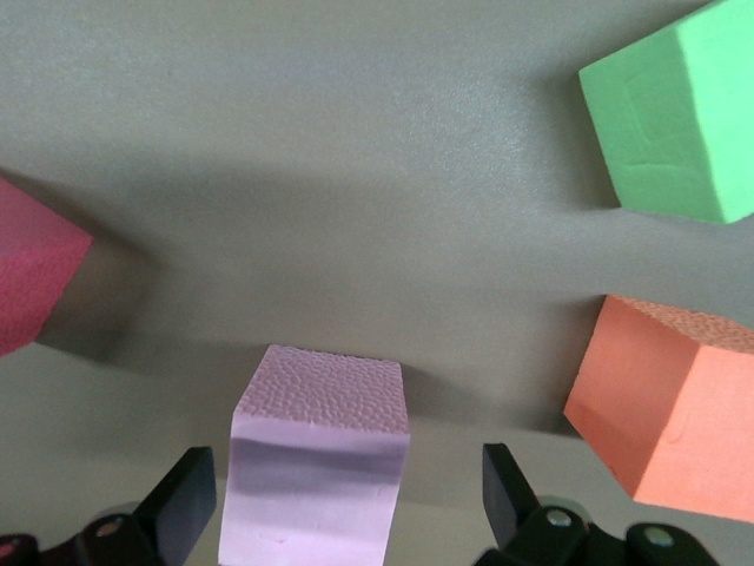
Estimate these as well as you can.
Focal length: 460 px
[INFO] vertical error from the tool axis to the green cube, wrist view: 0.118 m up
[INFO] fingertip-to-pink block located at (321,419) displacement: 0.009 m left, then 0.015 m up, then 0.007 m back
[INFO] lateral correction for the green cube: Right
